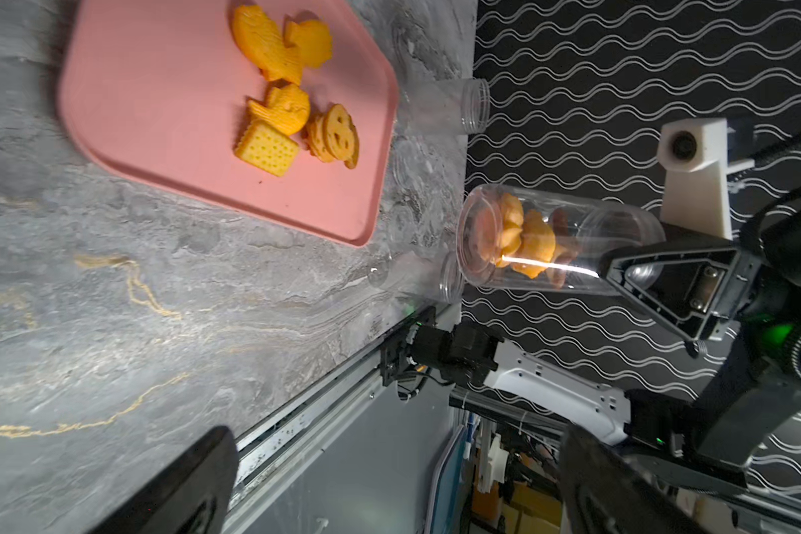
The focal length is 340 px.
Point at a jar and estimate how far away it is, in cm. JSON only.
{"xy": [536, 240], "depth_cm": 22.4}
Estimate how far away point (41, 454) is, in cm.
18.6
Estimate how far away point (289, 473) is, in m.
0.36
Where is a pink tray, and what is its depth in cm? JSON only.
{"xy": [158, 83], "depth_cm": 20.9}
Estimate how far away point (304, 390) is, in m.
0.37
